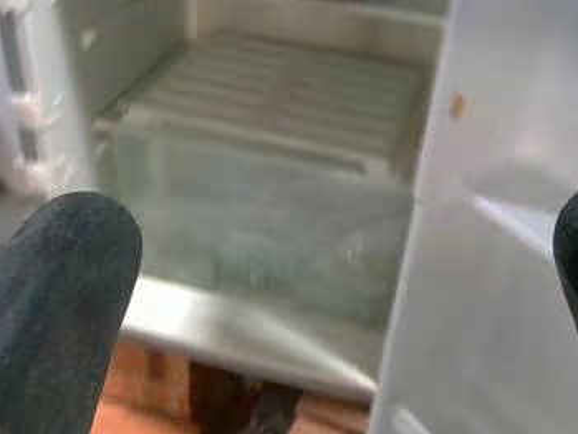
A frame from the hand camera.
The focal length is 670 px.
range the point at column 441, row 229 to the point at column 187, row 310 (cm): 45.8
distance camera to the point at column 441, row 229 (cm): 42.0
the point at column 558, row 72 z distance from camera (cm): 35.9
